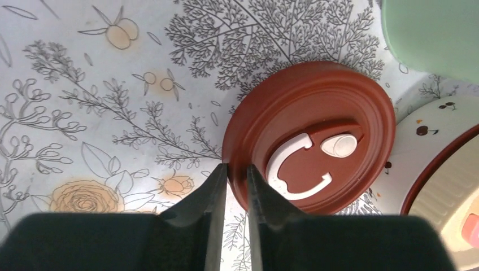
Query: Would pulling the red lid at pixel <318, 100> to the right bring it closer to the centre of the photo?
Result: no
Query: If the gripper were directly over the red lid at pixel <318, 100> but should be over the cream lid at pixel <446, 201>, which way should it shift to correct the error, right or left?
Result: right
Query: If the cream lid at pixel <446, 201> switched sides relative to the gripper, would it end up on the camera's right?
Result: no
